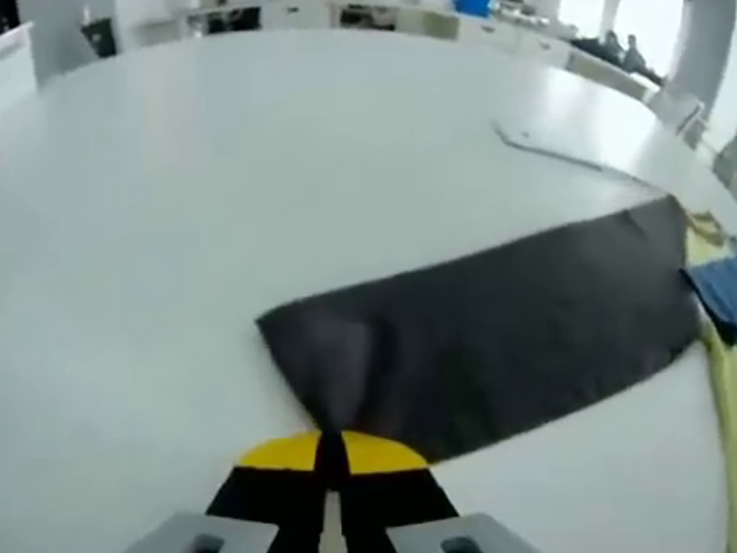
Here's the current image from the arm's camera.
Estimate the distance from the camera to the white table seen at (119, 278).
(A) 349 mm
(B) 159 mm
(B)
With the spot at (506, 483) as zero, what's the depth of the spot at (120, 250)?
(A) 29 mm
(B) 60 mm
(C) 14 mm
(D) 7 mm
(B)
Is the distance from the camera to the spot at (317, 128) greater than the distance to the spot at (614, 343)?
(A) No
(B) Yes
(B)
